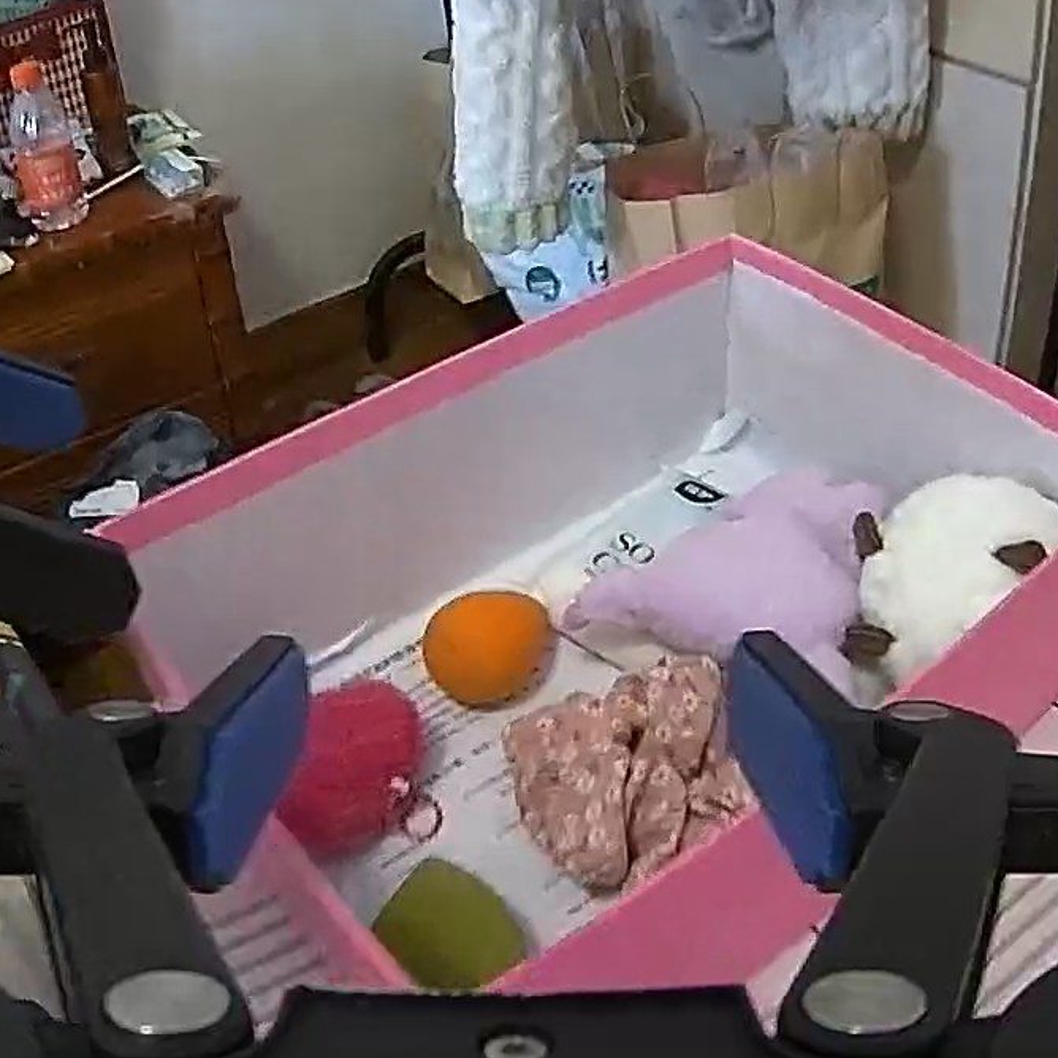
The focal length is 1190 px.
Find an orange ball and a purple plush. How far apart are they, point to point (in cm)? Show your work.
Orange ball: at (485, 646), depth: about 41.8 cm
Purple plush: at (746, 567), depth: about 40.5 cm
Offset in the image plane: about 9.6 cm
Depth offset = 41.8 - 40.5 = 1.3 cm
Straight-line distance = sqrt(offset in the image plane^2 + depth offset^2) = sqrt(9.6^2 + 1.3^2) = 9.7 cm
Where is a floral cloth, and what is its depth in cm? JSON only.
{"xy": [627, 765], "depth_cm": 35.3}
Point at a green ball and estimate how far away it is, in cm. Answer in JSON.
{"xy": [445, 932], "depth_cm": 32.4}
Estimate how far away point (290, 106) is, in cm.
157.7
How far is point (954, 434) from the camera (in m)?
0.417
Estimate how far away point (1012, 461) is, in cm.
39.5
